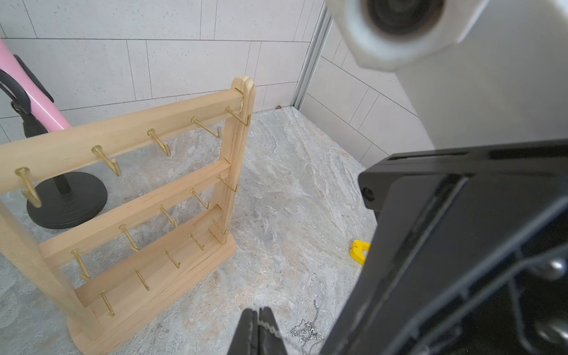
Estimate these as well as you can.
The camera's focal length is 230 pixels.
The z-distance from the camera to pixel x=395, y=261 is 69 mm.
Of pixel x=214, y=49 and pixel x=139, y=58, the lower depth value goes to pixel x=139, y=58.
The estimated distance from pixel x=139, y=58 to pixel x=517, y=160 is 575 mm.
